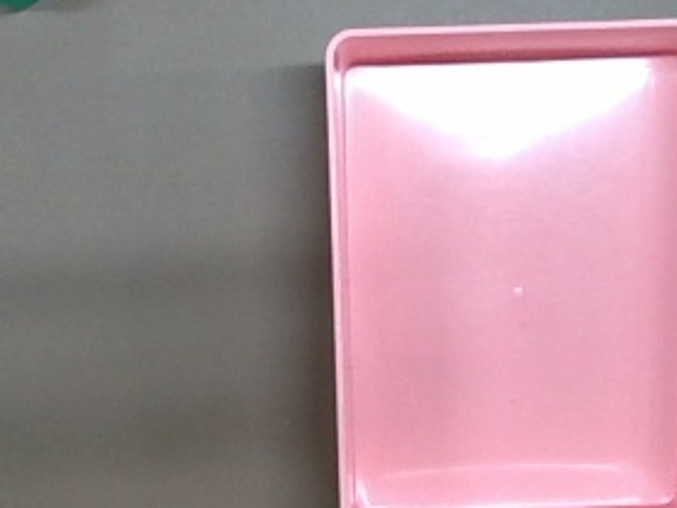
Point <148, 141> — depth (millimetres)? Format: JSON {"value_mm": 602}
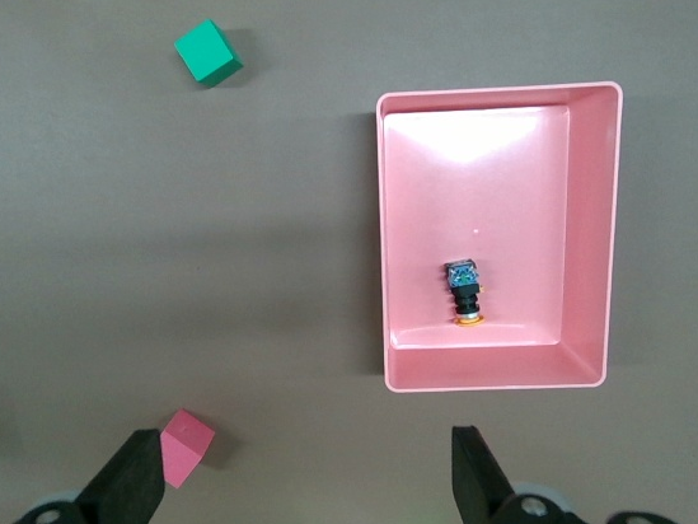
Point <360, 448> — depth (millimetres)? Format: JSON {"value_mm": 680}
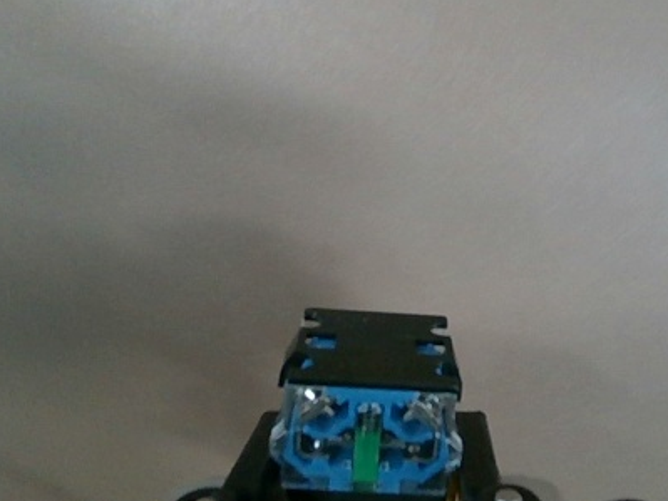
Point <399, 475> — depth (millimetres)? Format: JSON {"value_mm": 123}
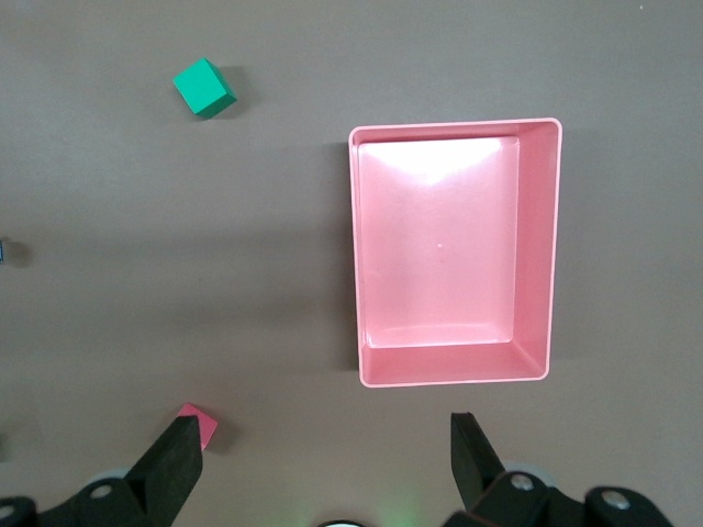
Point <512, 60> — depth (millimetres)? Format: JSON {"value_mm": 551}
